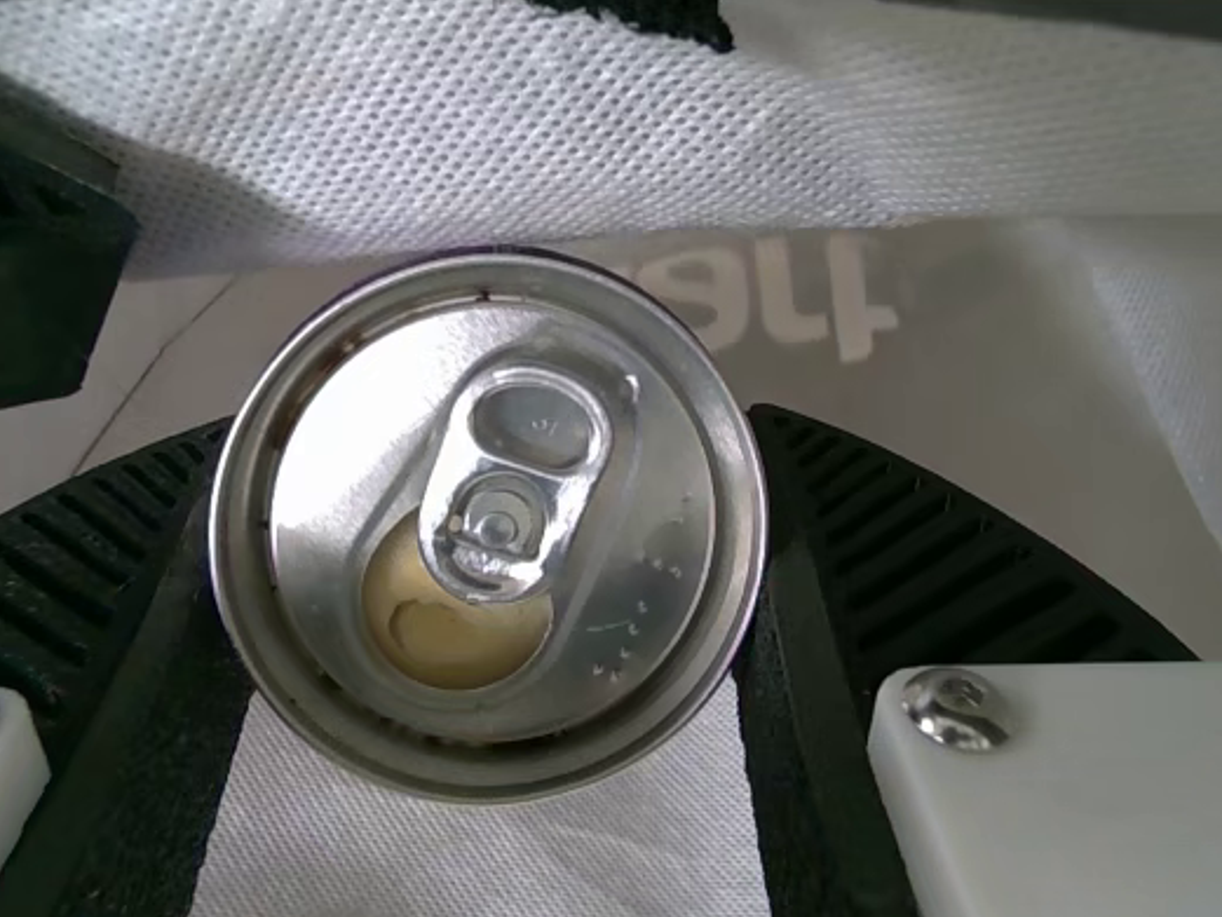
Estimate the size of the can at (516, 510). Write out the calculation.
True span ≈ 5.4 cm
Edge pixels: (251, 670), (723, 387)
Span in the image = √((723 − 251)² + (670 − 387)²) = 550 px
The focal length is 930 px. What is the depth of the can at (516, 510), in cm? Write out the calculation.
Depth = focal length × true span ÷ span in the image = 930 × 5.4 ÷ 550 = 9.1 cm
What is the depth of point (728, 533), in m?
0.09
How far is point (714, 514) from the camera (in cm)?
9.2
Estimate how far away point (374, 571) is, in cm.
9.0
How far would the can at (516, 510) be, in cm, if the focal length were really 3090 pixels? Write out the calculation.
Depth = focal length × true span ÷ span in the image = 3090 × 5.4 ÷ 550 = 30.3 cm
